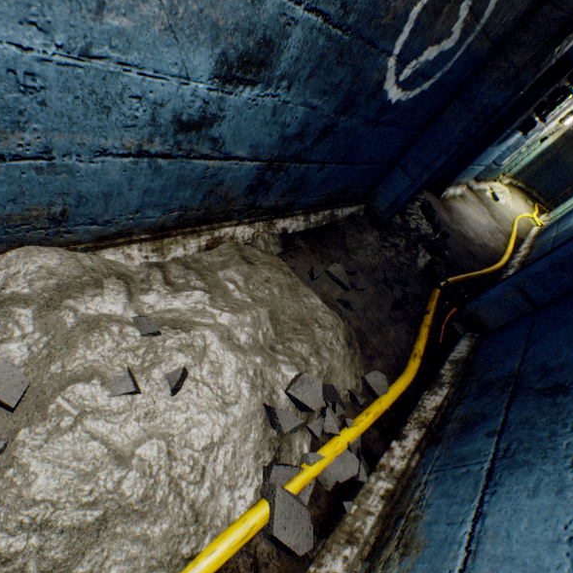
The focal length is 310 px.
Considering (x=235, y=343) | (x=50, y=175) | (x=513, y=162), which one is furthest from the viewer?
(x=513, y=162)

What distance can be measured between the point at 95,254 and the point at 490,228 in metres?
6.70

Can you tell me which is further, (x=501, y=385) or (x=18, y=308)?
(x=501, y=385)

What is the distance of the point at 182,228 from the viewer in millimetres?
1708

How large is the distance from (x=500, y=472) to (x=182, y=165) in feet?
5.68

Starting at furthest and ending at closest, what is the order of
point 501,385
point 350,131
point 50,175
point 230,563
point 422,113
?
point 422,113 → point 350,131 → point 501,385 → point 230,563 → point 50,175

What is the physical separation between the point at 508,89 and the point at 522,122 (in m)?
3.37

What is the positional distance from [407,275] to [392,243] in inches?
16.9

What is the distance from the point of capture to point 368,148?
2.31m

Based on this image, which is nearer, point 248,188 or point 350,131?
point 248,188

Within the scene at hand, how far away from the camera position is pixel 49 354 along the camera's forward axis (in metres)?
1.13

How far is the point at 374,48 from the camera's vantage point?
1491 mm

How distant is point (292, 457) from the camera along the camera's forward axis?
1.42 metres

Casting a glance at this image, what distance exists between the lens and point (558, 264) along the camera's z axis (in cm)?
238

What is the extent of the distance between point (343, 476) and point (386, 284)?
1.70 m

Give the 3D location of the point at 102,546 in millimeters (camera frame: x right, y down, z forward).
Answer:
(-549, 775, 908)

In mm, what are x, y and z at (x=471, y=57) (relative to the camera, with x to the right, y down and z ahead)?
(1251, -1547, 2150)

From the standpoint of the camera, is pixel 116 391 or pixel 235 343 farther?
pixel 235 343

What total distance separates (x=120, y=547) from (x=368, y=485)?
109 centimetres

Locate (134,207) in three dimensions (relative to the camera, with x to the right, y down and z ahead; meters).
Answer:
(-0.67, -0.34, 1.38)

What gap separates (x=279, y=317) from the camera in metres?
1.84

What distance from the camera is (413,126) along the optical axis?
2495 mm

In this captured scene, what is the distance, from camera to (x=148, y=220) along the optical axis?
1493 millimetres
